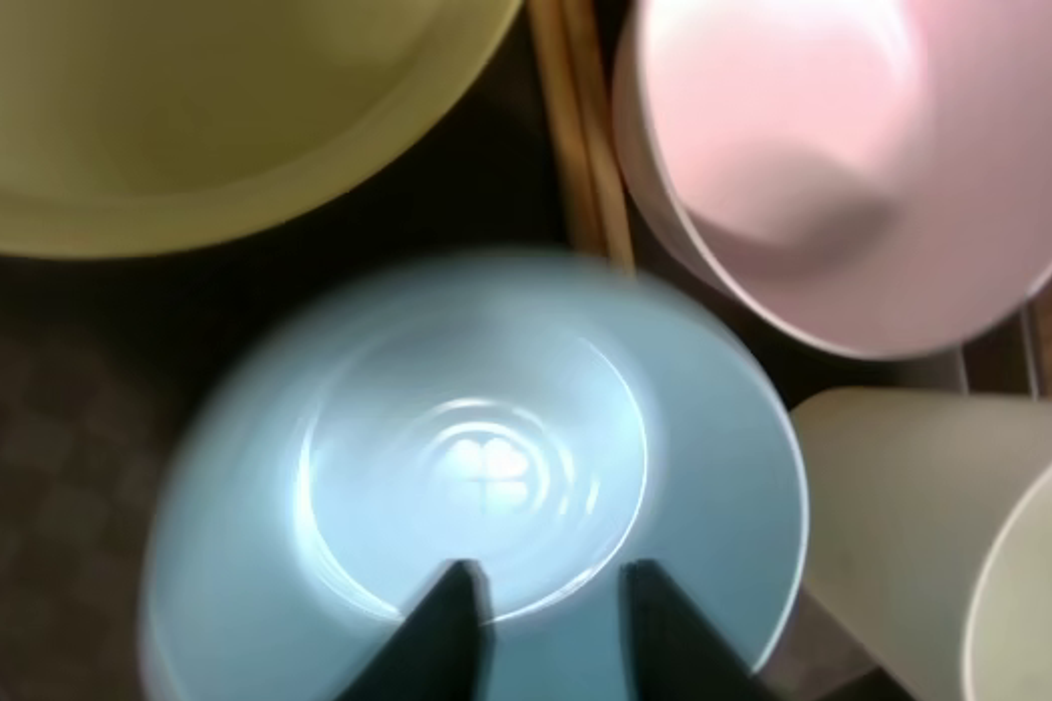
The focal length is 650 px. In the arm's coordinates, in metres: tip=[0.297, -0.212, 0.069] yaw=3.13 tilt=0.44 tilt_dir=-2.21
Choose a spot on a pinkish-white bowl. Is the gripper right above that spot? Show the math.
Pinkish-white bowl: pixel (870, 141)
Spot straight below the gripper: (473, 481)
Gap right in the picture ≈ 0.111 m
Gap up in the picture ≈ 0.086 m
Picture right, in the arm's axes = (cos(yaw), sin(yaw)) = (cos(3.13), sin(3.13)) = (-1.000, 0.012)
Picture up, in the arm's axes = (-sin(yaw), cos(yaw)) = (-0.012, -1.000)
Move = gap right · picture right + gap up · picture up = 0.111 · (-1.000, 0.012) + 0.086 · (-0.012, -1.000) = (-0.112, -0.085) m
Target = tip + move = (0.297, -0.212) + (-0.112, -0.085) = (0.185, -0.297) m
Length of the move = √((-0.112)² + (-0.085)²) = 0.141 m
Lined up (within 0.02 m)? 0.141 ≥ 0.02, so no
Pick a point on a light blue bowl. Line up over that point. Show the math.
Light blue bowl: pixel (508, 412)
Spot straight below the gripper: (473, 481)
Gap right in the picture ≈ 0.007 m
Gap up in the picture ≈ 0.017 m
Picture right, in the arm's axes = (cos(yaw), sin(yaw)) = (cos(3.13), sin(3.13)) = (-1.000, 0.012)
Picture up, in the arm's axes = (-sin(yaw), cos(yaw)) = (-0.012, -1.000)
Move = gap right · picture right + gap up · picture up = 0.007 · (-1.000, 0.012) + 0.017 · (-0.012, -1.000) = (-0.007, -0.017) m
Target = tip + move = (0.297, -0.212) + (-0.007, -0.017) = (0.290, -0.229) m
Length of the move = √((-0.007)² + (-0.017)²) = 0.018 m
Lined up before the move (within 0.02 m)? 0.018 < 0.02, so yes
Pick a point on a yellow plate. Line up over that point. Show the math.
Yellow plate: pixel (129, 127)
Spot straight below the gripper: (473, 481)
Gap right in the picture ≈ -0.073 m
Gap up in the picture ≈ 0.078 m
Picture right, in the arm's axes = (cos(yaw), sin(yaw)) = (cos(3.13), sin(3.13)) = (-1.000, 0.012)
Picture up, in the arm's axes = (-sin(yaw), cos(yaw)) = (-0.012, -1.000)
Move = gap right · picture right + gap up · picture up = -0.073 · (-1.000, 0.012) + 0.078 · (-0.012, -1.000) = (0.072, -0.079) m
Target = tip + move = (0.297, -0.212) + (0.072, -0.079) = (0.369, -0.291) m
Length of the move = √(0.072² + (-0.079)²) = 0.107 m
Lined up before the move (within 0.02 m)? 0.107 ≥ 0.02, so no
